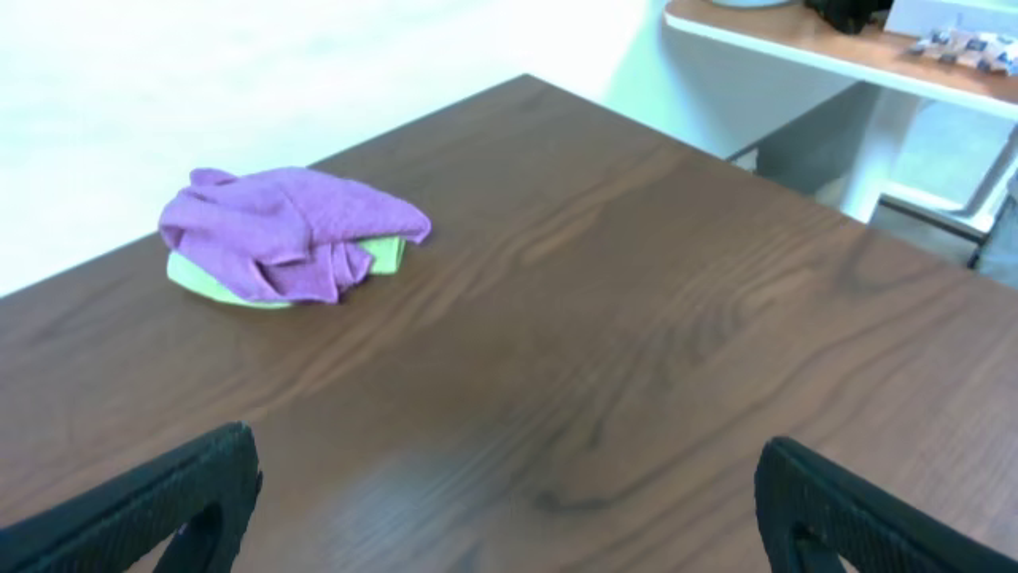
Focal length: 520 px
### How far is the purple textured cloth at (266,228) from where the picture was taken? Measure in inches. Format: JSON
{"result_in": 17.2}

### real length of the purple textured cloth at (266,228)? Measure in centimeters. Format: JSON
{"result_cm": 22.9}

